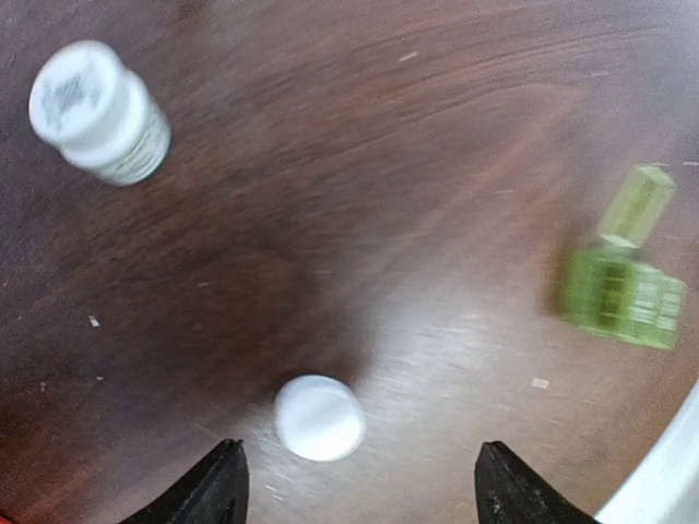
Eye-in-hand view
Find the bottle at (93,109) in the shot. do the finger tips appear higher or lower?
Lower
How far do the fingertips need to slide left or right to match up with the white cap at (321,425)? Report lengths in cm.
1.5 to the left
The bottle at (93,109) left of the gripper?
Yes
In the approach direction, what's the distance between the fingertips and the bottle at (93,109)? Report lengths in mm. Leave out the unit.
10
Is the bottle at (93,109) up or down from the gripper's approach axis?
up
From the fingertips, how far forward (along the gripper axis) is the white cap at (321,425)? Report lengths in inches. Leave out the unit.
1.0
